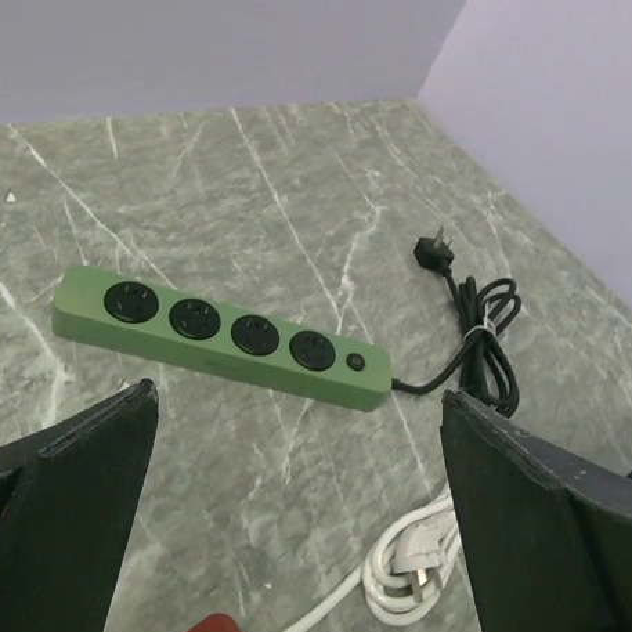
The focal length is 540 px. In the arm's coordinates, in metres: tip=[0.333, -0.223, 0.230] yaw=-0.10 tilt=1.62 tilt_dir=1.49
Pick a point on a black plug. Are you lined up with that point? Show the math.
Black plug: pixel (433, 252)
Going straight down, the gripper lands at: (174, 610)
Error right in the picture ≈ 0.192 m
Error up in the picture ≈ 0.356 m
Picture right, in the arm's axes = (cos(yaw), sin(yaw)) = (cos(-0.10), sin(-0.10)) = (0.995, -0.100)
Picture up, in the arm's axes = (-sin(yaw), cos(yaw)) = (0.100, 0.995)
Move = error right × picture right + error up × picture up = 0.192 × (0.995, -0.100) + 0.356 × (0.100, 0.995) = (0.227, 0.335) m
New position = tip + move = (0.333, -0.223) + (0.227, 0.335) = (0.560, 0.112) m
Distance to move = √(0.227² + 0.335²) = 0.405 m
Lined up (within 0.02 m)? 0.405 ≥ 0.02, so no
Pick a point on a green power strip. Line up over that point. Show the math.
Green power strip: pixel (107, 310)
Going straight down, the gripper lands at: (174, 610)
Error right in the picture ≈ -0.084 m
Error up in the picture ≈ 0.169 m
Picture right, in the arm's axes = (cos(yaw), sin(yaw)) = (cos(-0.10), sin(-0.10)) = (0.995, -0.100)
Picture up, in the arm's axes = (-sin(yaw), cos(yaw)) = (0.100, 0.995)
Move = error right × picture right + error up × picture up = -0.084 × (0.995, -0.100) + 0.169 × (0.100, 0.995) = (-0.067, 0.177) m
New position = tip + move = (0.333, -0.223) + (-0.067, 0.177) = (0.266, -0.046) m
Distance to move = √((-0.067)² + 0.177²) = 0.189 m
Lined up before moving (within 0.02 m)? 0.189 ≥ 0.02, so no
